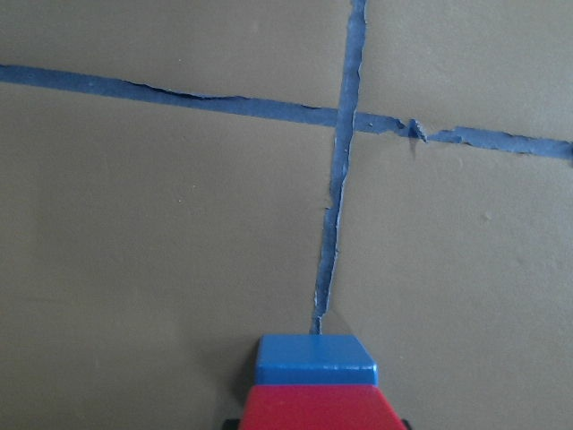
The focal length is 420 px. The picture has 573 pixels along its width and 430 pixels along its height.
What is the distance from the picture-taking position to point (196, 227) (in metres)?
0.218

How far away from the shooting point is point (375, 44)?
0.224 metres

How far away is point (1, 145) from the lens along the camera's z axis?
21.6 cm

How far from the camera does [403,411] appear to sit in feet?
0.717

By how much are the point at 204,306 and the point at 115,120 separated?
4.26 inches

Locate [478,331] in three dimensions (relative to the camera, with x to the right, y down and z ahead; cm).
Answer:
(10.2, 6.0, 22.1)

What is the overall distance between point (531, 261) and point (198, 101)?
0.647 ft

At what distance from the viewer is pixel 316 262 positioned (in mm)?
220

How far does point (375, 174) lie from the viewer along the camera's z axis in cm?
22.2

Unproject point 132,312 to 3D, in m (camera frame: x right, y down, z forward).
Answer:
(-0.080, 0.049, 0.216)

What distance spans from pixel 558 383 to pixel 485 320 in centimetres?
5.3

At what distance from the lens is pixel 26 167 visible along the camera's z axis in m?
0.216

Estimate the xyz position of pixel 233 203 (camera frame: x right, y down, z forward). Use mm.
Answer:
(-28, -7, 219)

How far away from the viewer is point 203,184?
0.718 feet

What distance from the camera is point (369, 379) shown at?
0.165m

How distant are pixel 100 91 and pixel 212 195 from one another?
80 millimetres

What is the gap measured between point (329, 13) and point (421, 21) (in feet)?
0.165

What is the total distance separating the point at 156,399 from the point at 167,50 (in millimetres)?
182
